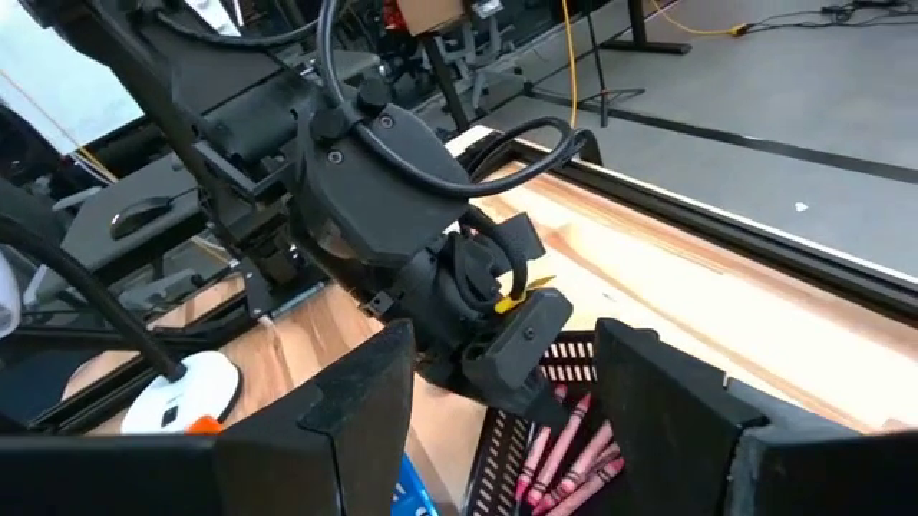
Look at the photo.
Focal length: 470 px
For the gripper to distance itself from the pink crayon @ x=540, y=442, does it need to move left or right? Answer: left
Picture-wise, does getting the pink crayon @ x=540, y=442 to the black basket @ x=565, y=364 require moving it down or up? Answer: up
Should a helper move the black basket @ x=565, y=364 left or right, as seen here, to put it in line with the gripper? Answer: left
